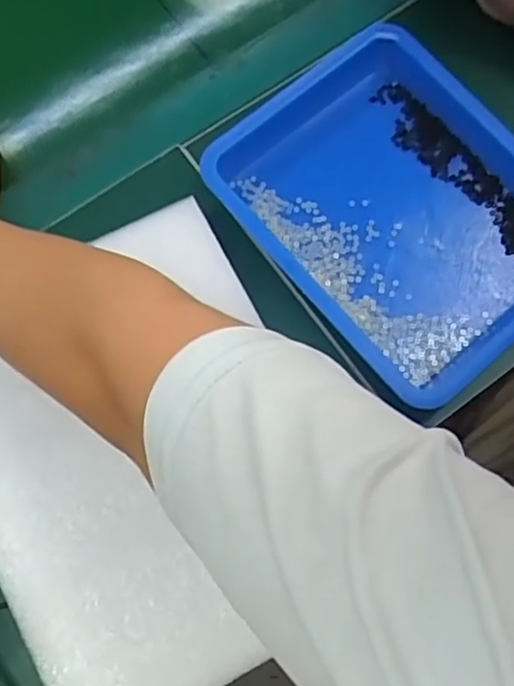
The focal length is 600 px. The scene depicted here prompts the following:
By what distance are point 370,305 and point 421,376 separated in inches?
2.18

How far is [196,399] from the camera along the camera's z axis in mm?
178

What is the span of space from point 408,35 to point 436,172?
0.09m

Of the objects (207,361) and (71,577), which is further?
(71,577)

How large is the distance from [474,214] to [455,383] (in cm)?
12.3

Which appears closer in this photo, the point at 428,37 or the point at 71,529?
the point at 71,529

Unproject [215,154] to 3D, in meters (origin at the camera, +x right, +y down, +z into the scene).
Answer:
(-0.025, -0.119, 0.392)

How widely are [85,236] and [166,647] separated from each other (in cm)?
26.4

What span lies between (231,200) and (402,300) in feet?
0.41

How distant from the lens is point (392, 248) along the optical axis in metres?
0.40

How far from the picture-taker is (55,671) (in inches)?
11.91

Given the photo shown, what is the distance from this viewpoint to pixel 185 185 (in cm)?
40.8

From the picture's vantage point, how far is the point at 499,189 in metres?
0.40

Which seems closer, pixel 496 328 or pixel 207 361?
pixel 207 361

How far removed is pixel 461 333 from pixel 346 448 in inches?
10.08

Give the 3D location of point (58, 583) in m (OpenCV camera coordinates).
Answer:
(-0.104, 0.126, 0.312)

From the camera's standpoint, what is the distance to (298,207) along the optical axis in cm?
40.3

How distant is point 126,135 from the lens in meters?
0.46

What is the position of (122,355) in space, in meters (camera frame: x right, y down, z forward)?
(-0.045, 0.004, 0.206)

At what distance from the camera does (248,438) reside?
6.24 inches

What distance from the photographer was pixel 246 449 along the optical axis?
15.7 centimetres

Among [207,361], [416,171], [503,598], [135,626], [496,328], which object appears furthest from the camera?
[416,171]

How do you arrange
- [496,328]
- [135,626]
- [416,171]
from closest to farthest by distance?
[135,626]
[496,328]
[416,171]
